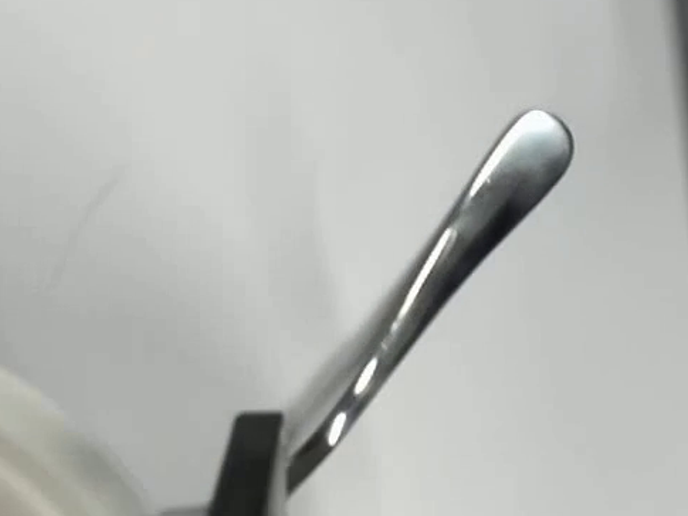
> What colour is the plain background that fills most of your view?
Light grey
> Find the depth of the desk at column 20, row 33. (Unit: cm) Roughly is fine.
About 20 centimetres.
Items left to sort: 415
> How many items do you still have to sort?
I still have 415 items to sort.
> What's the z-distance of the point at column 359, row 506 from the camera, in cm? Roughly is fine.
About 24 centimetres.
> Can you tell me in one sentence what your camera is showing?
A shiny metal utensil handle slants up to the right from a dark gripper finger, over a plain pale surface with a blurry cream-coloured rounded edge in the lower left corner.
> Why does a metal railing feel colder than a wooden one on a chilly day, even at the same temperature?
Metal conducts heat away from your hand faster than wood does.
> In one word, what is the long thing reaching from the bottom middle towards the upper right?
Utensil
